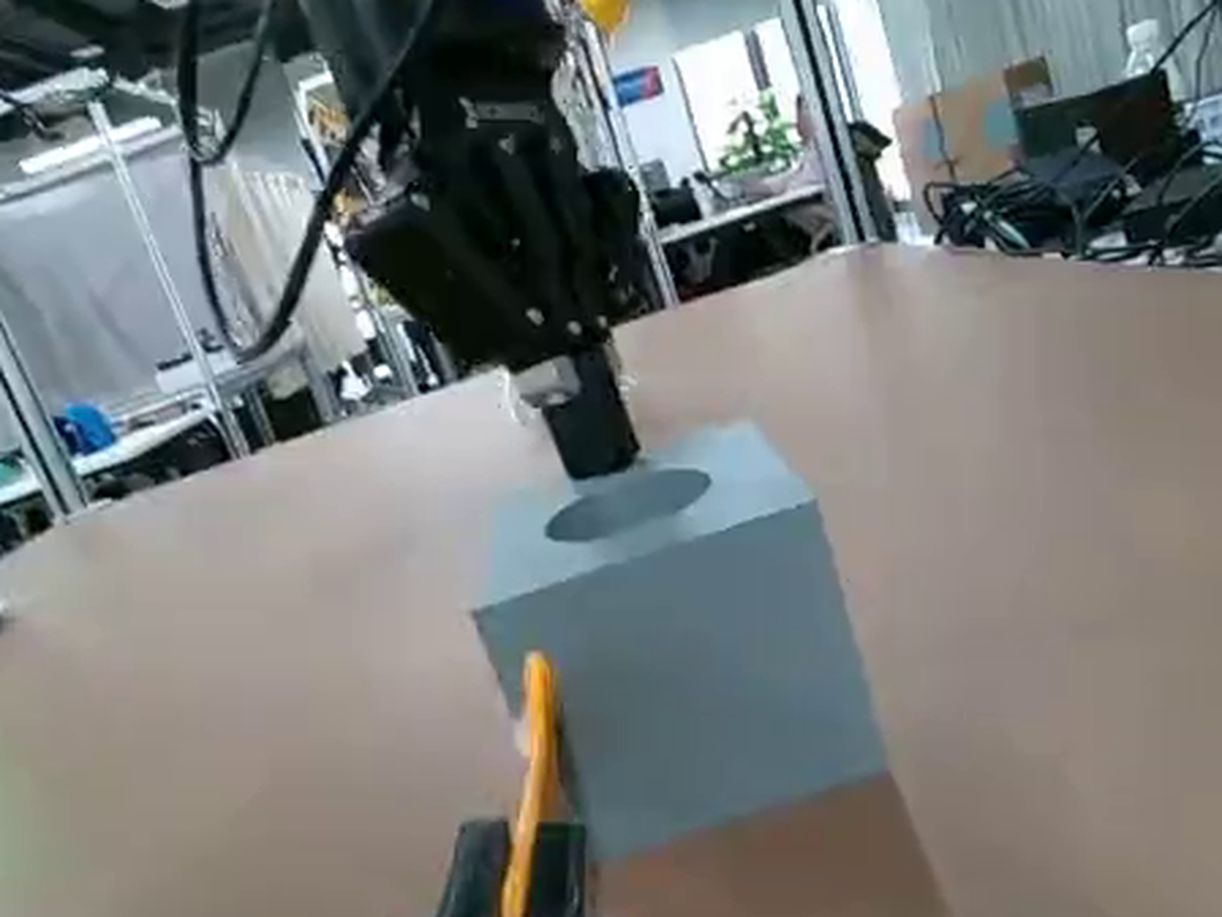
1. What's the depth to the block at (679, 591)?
258 millimetres
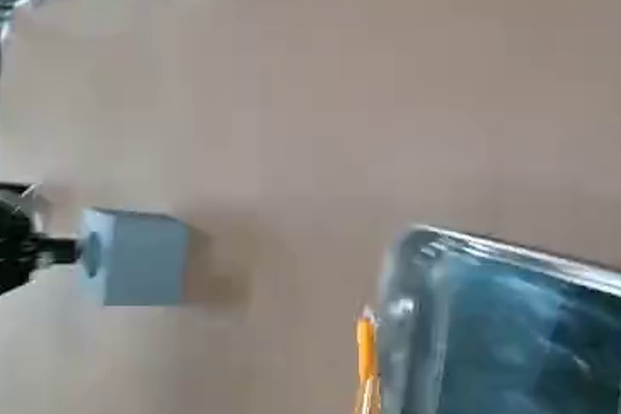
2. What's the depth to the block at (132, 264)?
657 millimetres
